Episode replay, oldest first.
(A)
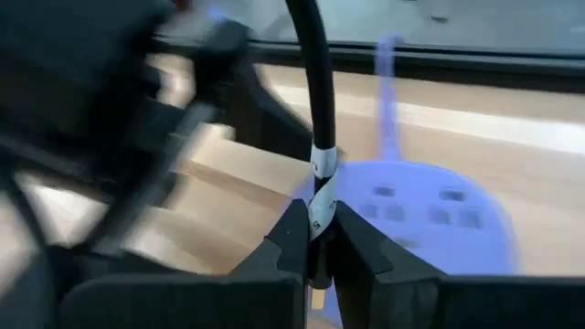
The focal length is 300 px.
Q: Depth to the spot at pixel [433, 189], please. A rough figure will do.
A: 150 mm.
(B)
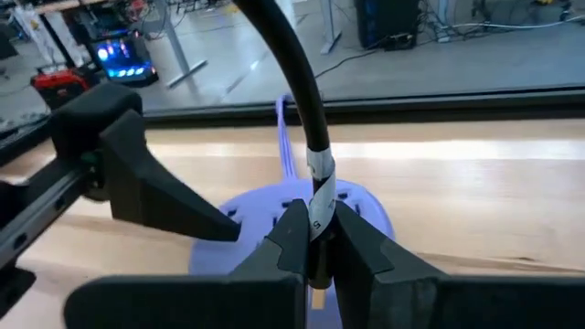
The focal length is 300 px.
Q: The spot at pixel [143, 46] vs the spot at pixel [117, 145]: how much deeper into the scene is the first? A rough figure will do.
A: 2798 mm.
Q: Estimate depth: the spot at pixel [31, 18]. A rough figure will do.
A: 2917 mm.
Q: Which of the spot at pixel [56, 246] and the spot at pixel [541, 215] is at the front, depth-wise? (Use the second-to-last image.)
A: The spot at pixel [56, 246].
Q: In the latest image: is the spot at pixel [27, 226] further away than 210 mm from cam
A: No.
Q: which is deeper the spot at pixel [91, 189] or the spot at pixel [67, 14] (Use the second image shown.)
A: The spot at pixel [67, 14].
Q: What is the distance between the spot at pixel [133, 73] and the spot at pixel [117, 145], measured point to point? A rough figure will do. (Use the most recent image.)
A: 3248 mm.
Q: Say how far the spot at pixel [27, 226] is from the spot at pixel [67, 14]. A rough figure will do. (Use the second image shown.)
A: 3634 mm.
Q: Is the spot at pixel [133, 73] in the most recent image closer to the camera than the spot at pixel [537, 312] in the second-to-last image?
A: No.
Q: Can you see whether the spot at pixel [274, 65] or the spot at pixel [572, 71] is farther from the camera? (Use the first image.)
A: The spot at pixel [274, 65].
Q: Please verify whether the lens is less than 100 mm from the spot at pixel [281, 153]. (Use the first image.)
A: No.
